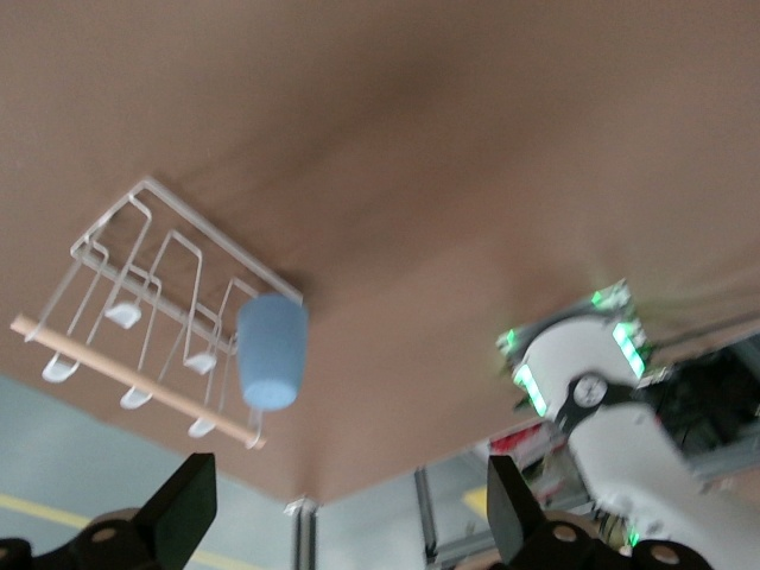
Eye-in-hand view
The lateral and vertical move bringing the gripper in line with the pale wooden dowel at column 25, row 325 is 10.1in to the left and 0.8in up.
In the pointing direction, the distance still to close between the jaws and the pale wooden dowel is 7.0in.
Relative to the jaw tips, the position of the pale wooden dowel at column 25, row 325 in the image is higher.
